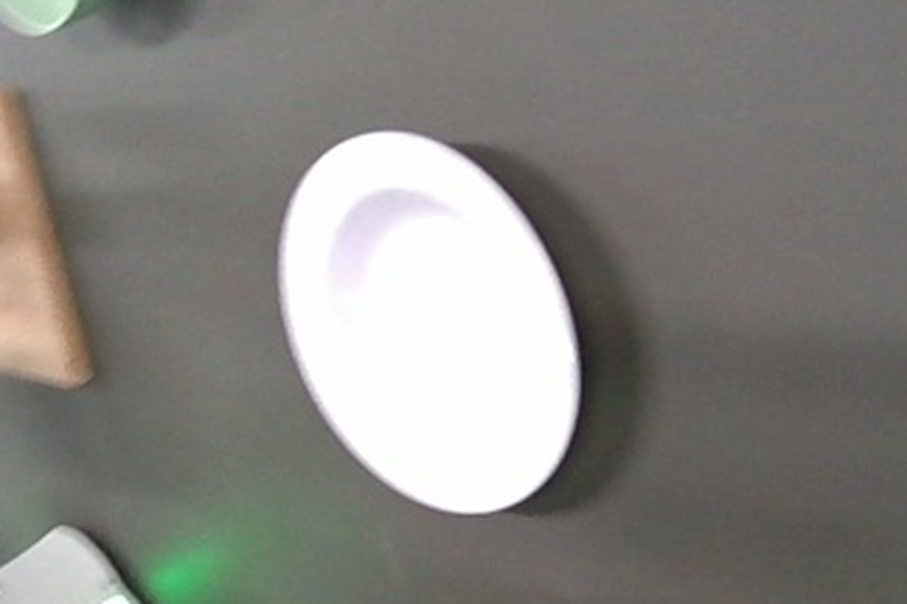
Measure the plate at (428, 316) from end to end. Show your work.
Physical size ~ 21.5 cm
Endpoints: (340, 146), (517, 500)
Size in pixels = sqrt((517 - 340)**2 + (500 - 146)**2) = 396 px
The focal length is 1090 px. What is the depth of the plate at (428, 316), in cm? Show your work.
Distance = focal length * physical size / size in pixels = 1090 * 21.5 / 396 = 59.2 cm
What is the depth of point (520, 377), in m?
0.59
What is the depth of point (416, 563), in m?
0.73
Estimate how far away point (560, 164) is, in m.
0.55
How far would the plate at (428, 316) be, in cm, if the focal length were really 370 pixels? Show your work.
Distance = focal length * physical size / size in pixels = 370 * 21.5 / 396 = 20.1 cm
